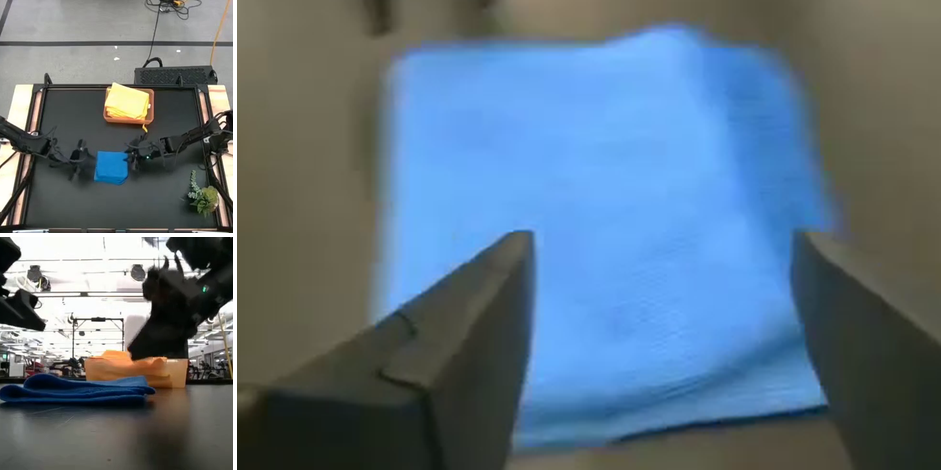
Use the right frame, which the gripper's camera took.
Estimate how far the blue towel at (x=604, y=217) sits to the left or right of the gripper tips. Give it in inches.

Best guess: 0.5 in left.

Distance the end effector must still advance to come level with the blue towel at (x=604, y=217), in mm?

About 106 mm along the axis.

